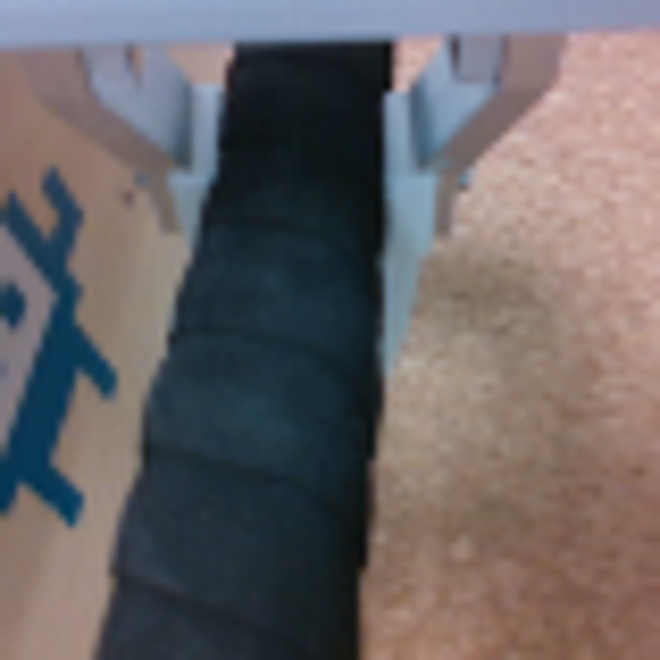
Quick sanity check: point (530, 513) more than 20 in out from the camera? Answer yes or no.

No

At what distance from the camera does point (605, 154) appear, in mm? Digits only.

314

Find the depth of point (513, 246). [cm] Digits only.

30.3

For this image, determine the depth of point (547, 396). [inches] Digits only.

10.8

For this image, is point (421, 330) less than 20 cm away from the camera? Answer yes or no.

No

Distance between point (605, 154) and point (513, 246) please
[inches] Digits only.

2.0

